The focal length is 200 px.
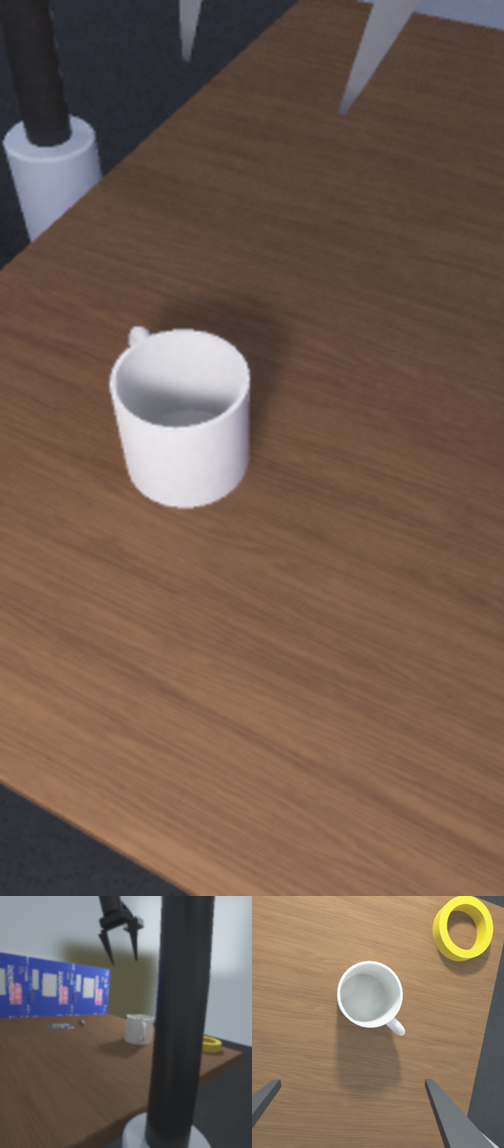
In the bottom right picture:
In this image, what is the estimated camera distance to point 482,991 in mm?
381

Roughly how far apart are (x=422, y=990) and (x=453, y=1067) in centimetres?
15.6

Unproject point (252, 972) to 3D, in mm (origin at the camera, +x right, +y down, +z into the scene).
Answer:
(-185, -73, 302)

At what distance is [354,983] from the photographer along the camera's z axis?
0.329 metres

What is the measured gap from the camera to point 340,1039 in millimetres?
334

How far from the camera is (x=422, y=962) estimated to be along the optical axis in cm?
35.4

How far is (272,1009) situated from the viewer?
311mm

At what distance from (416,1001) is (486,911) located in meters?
0.194

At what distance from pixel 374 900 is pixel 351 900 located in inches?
1.50

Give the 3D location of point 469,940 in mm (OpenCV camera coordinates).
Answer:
(168, -150, 369)

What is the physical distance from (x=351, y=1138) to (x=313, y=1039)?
7.12 inches

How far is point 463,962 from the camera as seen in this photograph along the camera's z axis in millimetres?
370

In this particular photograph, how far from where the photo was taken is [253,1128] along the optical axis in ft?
1.035

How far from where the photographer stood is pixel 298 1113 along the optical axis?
1.074ft

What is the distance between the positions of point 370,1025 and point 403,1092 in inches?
6.55

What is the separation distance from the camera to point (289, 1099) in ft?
1.061

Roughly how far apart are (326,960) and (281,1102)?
234 mm

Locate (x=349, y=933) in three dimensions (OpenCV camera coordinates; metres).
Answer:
(-0.046, -0.142, 0.326)
